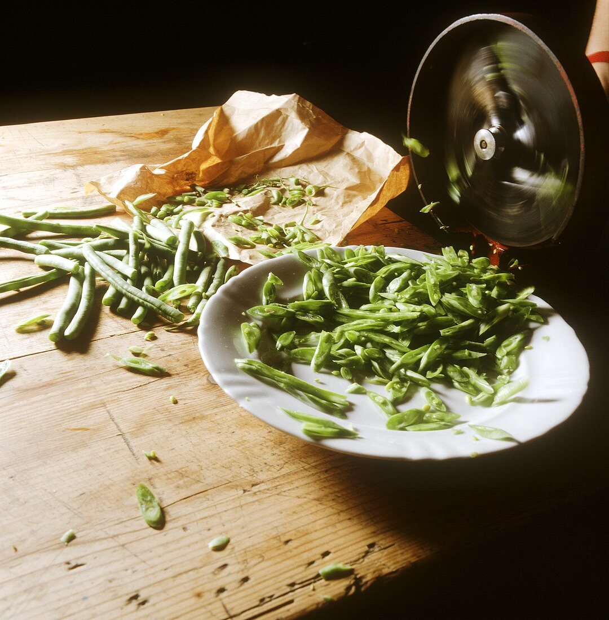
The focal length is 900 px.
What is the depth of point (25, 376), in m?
0.637
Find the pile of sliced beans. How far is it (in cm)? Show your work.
Position in the image: (393, 333)
Edges: (242, 335), (542, 320)
Apparent span = sqrt((542 - 242)^2 + (335 - 320)^2) = 300 px
Real span ≈ 21.9 cm
Distance from the camera = focal length * real span / apparent span = 900 * 21.9 / 300 = 65.7 cm
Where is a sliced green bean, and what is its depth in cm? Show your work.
Position in the image: (288, 380)
Edges: (235, 360), (345, 402)
Apparent span = sqrt((345 - 235)^2 + (402 - 360)^2) = 118 px
Real span ≈ 7.9 cm
Distance from the camera = focal length * real span / apparent span = 900 * 7.9 / 118 = 60.3 cm
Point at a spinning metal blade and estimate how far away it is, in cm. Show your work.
Position in the image: (512, 140)
Edges: (499, 32), (523, 244)
Apparent span = sqrt((523 - 499)^2 + (244 - 32)^2) = 213 px
Real span ≈ 15.9 cm
Distance from the camera = focal length * real span / apparent span = 900 * 15.9 / 213 = 67.2 cm
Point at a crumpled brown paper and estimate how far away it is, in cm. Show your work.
Position in the image: (273, 155)
Edges: (85, 187), (407, 167)
Apparent span = sqrt((407 - 85)^2 + (187 - 167)^2) = 323 px
Real span ≈ 34.3 cm
Distance from the camera = focal length * real span / apparent span = 900 * 34.3 / 323 = 95.6 cm
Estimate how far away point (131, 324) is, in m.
0.704
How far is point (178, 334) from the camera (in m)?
0.694
